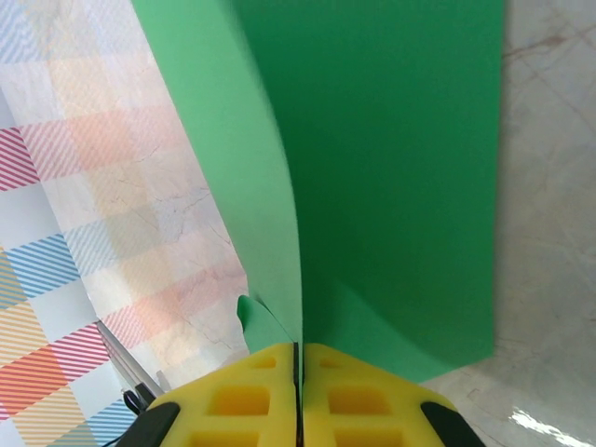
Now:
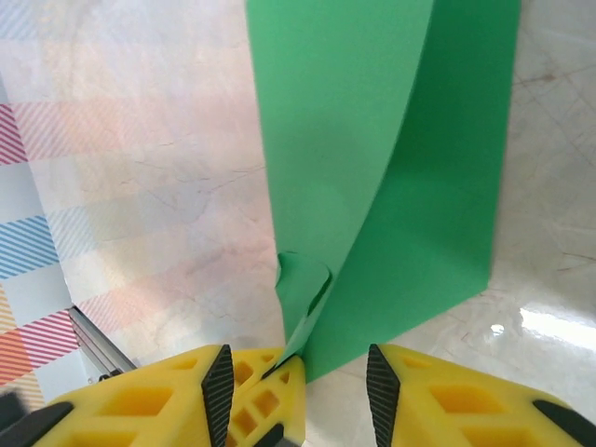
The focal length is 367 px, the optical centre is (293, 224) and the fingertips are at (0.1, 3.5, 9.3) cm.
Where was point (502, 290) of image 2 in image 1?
[515, 340]
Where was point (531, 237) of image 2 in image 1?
[550, 272]
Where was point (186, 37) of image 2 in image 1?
[135, 42]
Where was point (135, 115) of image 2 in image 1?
[109, 132]
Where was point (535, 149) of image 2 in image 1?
[543, 147]
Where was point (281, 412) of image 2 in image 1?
out of view
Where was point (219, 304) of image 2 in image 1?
[211, 328]
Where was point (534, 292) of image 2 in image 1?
[557, 349]
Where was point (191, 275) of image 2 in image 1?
[182, 297]
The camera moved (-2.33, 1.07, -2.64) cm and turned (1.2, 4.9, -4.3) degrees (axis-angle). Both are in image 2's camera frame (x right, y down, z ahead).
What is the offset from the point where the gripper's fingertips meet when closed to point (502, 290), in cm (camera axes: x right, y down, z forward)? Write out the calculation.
Same point in image 1: (515, 340)
Lens distortion: small
Corrected for the turn = (515, 340) rotated by (-1.2, -4.9, 4.3) degrees = (466, 358)
Shift in y = 358 - 290 = 68 px
Pixels from centre = 358 - 224 = 134 px
Depth = (focal length · move down - pixels from centre · move ahead) / shift = (367 · 1.07 - 134 · (-2.64)) / 68 = (392.69 - (-353.76)) / 68 = 746.45 / 68 = 11.0 cm
Right of the camera = (x - centre x) · depth / focal length = (502 - 293) · 11.0 / 367 = 6.3 cm
Down from the camera = (y - centre y) · depth / focal length = (290 - 224) · 11.0 / 367 = 2.0 cm
Offset = (right, down, depth) - fingertips = (6.3, 2.0, 11.0) - (0.1, 3.5, 9.3) = (6.2, -1.5, 1.7) cm
Between the fingers? no
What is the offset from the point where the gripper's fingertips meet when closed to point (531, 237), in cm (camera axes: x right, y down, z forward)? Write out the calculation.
Same point in image 1: (550, 272)
Lens distortion: small
Corrected for the turn = (550, 272) rotated by (-1.2, -4.9, 4.3) degrees = (502, 294)
Shift in y = 294 - 237 = 57 px
Pixels from centre = 294 - 224 = 70 px
Depth = (focal length · move down - pixels from centre · move ahead) / shift = (367 · 1.07 - 70 · (-2.64)) / 57 = (392.69 - (-184.8)) / 57 = 577.49 / 57 = 10.1 cm
Right of the camera = (x - centre x) · depth / focal length = (531 - 293) · 10.1 / 367 = 6.5 cm
Down from the camera = (y - centre y) · depth / focal length = (237 - 224) · 10.1 / 367 = 0.4 cm
Offset = (right, down, depth) - fingertips = (6.5, 0.4, 10.1) - (0.1, 3.5, 9.3) = (6.4, -3.1, 0.8) cm
Between the fingers? no
